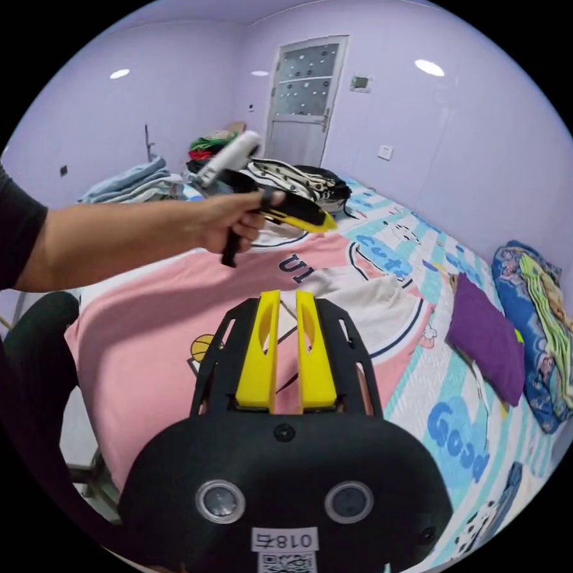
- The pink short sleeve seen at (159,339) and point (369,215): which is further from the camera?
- point (369,215)
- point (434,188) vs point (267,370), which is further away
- point (434,188)
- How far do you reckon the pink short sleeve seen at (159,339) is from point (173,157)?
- about 2315 mm
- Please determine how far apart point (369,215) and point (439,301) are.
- about 431 mm
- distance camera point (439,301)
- about 336 mm
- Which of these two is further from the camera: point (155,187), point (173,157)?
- point (173,157)
